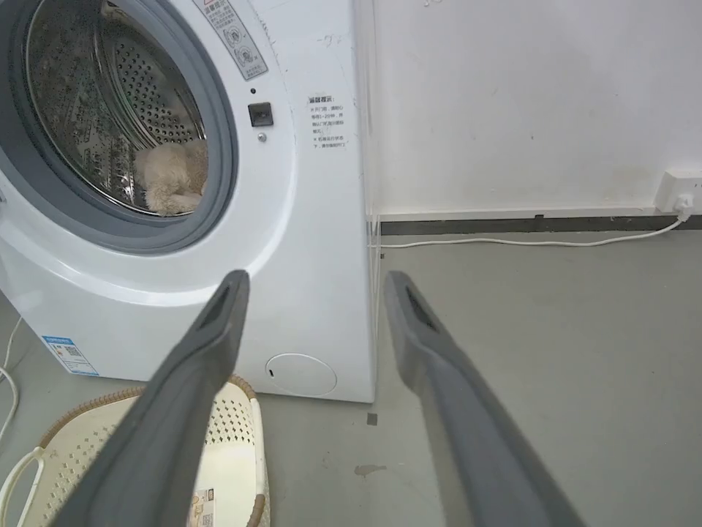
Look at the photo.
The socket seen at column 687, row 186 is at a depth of 92.4 centimetres.
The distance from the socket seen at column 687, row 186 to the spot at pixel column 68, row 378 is 150.1 centimetres.
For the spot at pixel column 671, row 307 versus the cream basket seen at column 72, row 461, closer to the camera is the cream basket seen at column 72, row 461.
